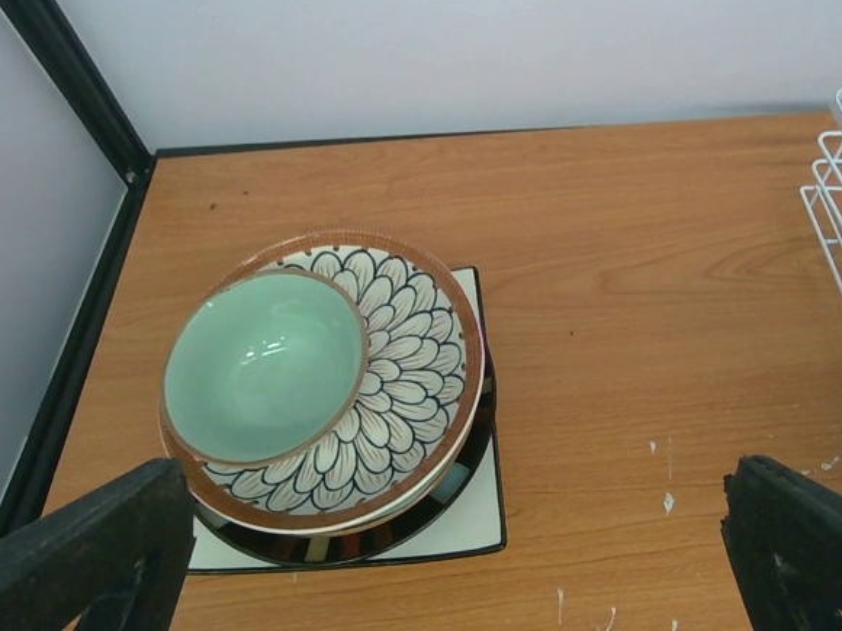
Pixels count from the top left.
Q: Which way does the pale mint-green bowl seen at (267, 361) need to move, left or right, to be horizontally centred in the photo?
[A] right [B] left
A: A
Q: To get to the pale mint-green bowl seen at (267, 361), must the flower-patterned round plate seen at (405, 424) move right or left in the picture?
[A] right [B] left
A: B
